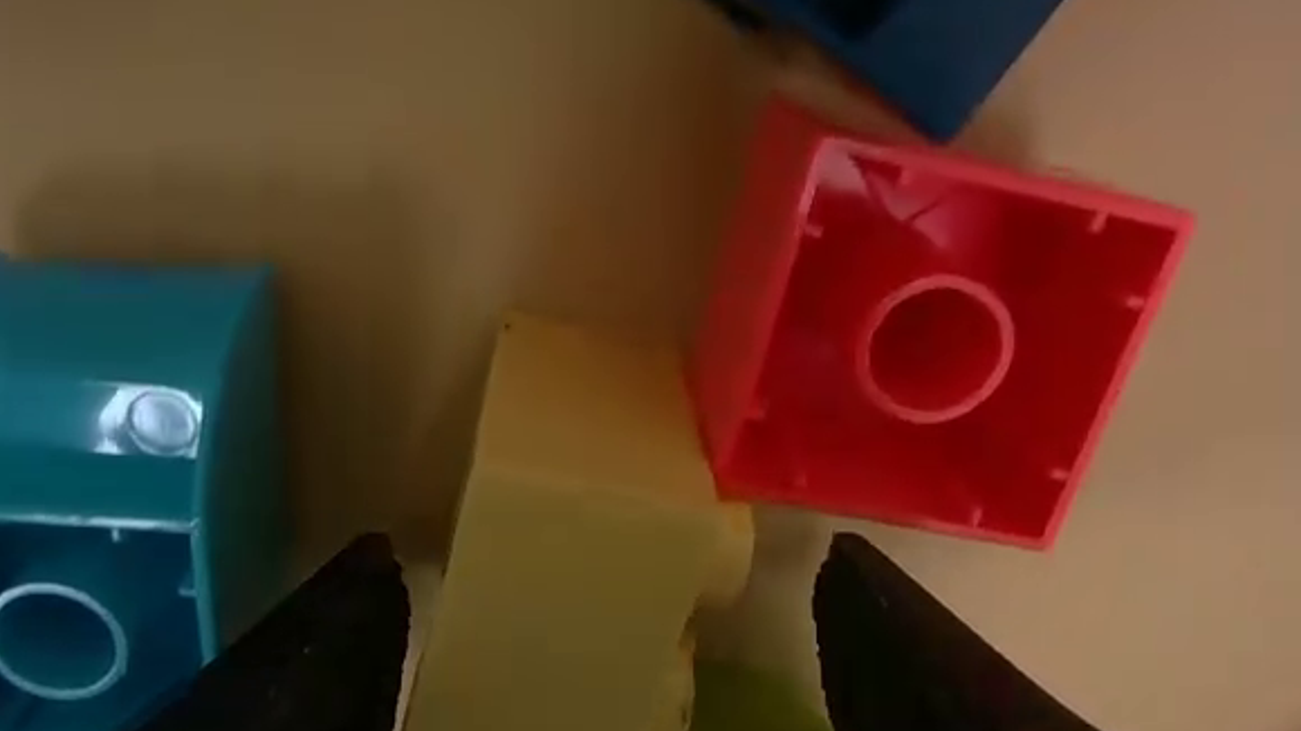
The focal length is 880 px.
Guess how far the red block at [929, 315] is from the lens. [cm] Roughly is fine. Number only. 8
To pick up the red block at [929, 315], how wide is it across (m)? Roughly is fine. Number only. 0.04
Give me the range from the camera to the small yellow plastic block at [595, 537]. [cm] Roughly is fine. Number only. 7
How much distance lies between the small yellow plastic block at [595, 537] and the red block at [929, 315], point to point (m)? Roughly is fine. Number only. 0.04
